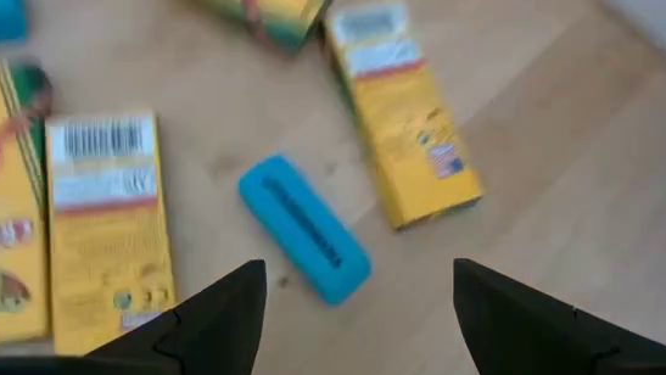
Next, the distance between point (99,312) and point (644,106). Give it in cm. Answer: ~26.4 centimetres
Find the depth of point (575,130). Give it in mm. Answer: Depth: 194 millimetres.
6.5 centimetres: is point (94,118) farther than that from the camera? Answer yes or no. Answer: yes
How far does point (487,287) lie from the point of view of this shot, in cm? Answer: The camera is 8.7 centimetres from point (487,287).
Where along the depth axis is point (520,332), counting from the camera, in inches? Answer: 3.0 inches, roughly.
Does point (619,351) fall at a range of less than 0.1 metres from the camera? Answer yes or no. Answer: yes
